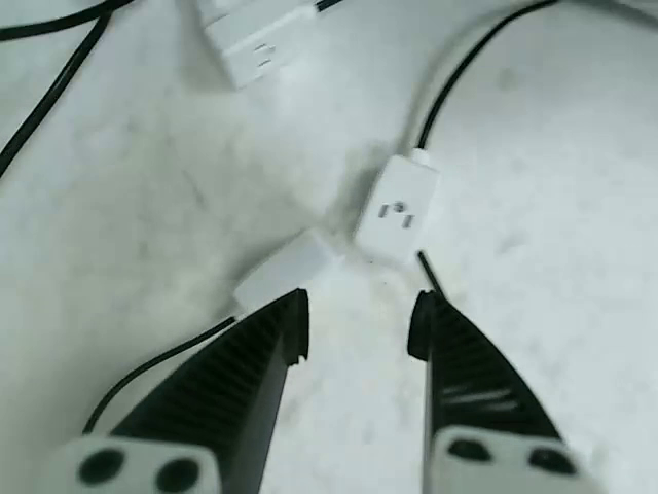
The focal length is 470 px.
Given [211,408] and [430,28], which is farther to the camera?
[430,28]

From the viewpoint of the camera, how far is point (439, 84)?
0.248 metres

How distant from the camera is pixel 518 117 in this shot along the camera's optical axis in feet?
0.798

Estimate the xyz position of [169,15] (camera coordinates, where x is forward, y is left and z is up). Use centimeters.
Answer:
(25.9, 8.5, 12.4)

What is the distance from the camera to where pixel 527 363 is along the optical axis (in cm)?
22.4

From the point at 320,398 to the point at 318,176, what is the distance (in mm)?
111

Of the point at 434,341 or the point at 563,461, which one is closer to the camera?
the point at 563,461

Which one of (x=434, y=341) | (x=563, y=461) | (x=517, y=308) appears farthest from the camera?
(x=517, y=308)

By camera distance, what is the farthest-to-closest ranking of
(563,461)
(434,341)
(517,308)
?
(517,308) → (434,341) → (563,461)

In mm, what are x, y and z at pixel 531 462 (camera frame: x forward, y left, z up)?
(74, -33, -35)

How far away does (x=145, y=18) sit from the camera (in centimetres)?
25.8

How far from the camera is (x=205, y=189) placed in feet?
0.805

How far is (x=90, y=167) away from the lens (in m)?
0.246

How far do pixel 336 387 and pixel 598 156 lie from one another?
17.6 centimetres

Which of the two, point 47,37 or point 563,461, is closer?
point 563,461

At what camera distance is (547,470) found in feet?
0.239

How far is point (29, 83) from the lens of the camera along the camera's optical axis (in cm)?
25.5

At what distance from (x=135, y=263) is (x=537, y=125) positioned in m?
0.219

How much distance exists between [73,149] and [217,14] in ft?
0.338

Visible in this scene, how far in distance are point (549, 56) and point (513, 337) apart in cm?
14.9

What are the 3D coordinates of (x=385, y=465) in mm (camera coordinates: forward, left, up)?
(221, -29, -105)

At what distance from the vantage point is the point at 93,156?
247mm

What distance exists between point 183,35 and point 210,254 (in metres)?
0.122
